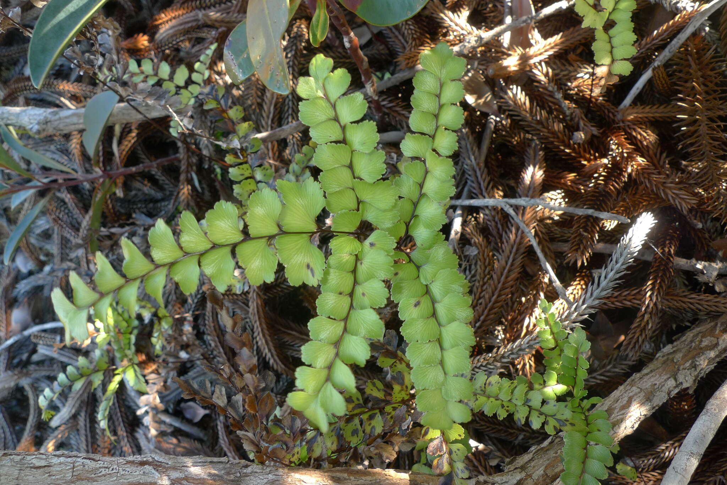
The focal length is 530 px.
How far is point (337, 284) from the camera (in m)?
0.208
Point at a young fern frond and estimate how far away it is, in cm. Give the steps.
Pixel: (435, 259)
Edge pixels: (427, 52), (441, 471)
Apparent size = √((441 − 427)² + (471 − 52)²) = 419 px
Physical size ≈ 17.1 cm
Depth = focal length × physical size / apparent size = 530 × 17.1 / 419 = 21.6 cm
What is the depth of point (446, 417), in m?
0.203
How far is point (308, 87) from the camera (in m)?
0.218
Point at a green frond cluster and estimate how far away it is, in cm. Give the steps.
Pixel: (349, 243)
Edge pixels: (326, 430), (346, 72)
Apparent size = √((346 − 326)² + (430 − 72)²) = 359 px
Physical size ≈ 14.3 cm
Depth = focal length × physical size / apparent size = 530 × 14.3 / 359 = 21.1 cm
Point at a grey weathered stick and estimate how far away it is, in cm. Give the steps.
Pixel: (537, 203)
Edge pixels: (453, 200), (629, 220)
Apparent size = √((629 − 453)² + (220 − 200)²) = 177 px
Physical size ≈ 9.1 cm
Depth = focal length × physical size / apparent size = 530 × 9.1 / 177 = 27.2 cm
